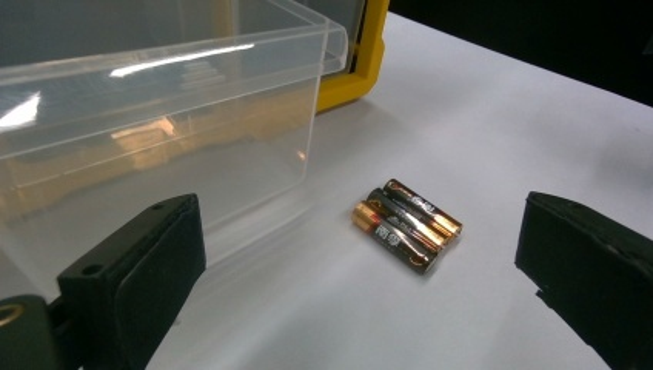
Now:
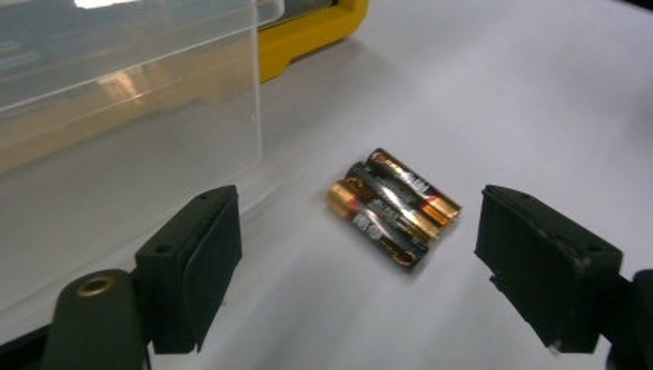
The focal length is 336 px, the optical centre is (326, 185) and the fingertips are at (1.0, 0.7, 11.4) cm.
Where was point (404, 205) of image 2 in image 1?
[416, 220]
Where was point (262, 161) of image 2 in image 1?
[299, 185]
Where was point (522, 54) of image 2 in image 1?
[505, 116]
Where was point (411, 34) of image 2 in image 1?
[413, 98]
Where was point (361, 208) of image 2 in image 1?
[381, 221]
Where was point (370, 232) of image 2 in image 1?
[390, 239]
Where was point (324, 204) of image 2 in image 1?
[349, 220]
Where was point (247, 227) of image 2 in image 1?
[286, 236]
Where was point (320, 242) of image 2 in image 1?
[347, 248]
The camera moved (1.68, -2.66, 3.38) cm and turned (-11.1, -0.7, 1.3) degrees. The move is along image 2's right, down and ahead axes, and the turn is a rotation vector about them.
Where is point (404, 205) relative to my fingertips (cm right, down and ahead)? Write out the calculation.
Match in image 1: (416, 220)
Lens distortion: small
With the camera's turn undone = (416, 220) rotated by (11.1, 0.7, -1.3) degrees = (420, 153)
Shift in y = 153 - 205 = -52 px
Pixels from centre = 153 - 185 = -32 px
Depth = (focal length * move down - pixels from centre * move ahead) / shift = (336 * (-2.66) - (-32) * 3.38) / (-52) = (-893.76 - (-108.16)) / (-52) = -785.6 / (-52) = 15.1 cm
Right of the camera = (x - centre x) * depth / focal length = (404 - 326) * 15.1 / 336 = 3.5 cm
Down from the camera = (y - centre y) * depth / focal length = (205 - 185) * 15.1 / 336 = 0.9 cm
Offset = (right, down, depth) - fingertips = (3.5, 0.9, 15.1) - (1.0, 0.7, 11.4) = (2.5, 0.2, 3.7) cm
Would the fingertips close on that exact spot? no
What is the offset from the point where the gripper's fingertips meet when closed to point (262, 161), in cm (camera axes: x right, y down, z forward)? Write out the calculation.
Match in image 1: (299, 185)
Lens distortion: small
With the camera's turn undone = (299, 185) rotated by (11.1, 0.7, -1.3) degrees = (302, 120)
Shift in y = 120 - 161 = -41 px
Pixels from centre = 120 - 185 = -65 px
Depth = (focal length * move down - pixels from centre * move ahead) / shift = (336 * (-2.66) - (-65) * 3.38) / (-41) = (-893.76 - (-219.7)) / (-41) = -674.06 / (-41) = 16.4 cm
Right of the camera = (x - centre x) * depth / focal length = (262 - 326) * 16.4 / 336 = -3.1 cm
Down from the camera = (y - centre y) * depth / focal length = (161 - 185) * 16.4 / 336 = -1.2 cm
Offset = (right, down, depth) - fingertips = (-3.1, -1.2, 16.4) - (1.0, 0.7, 11.4) = (-4.1, -1.9, 5.0) cm
Would the fingertips close on that exact spot? no
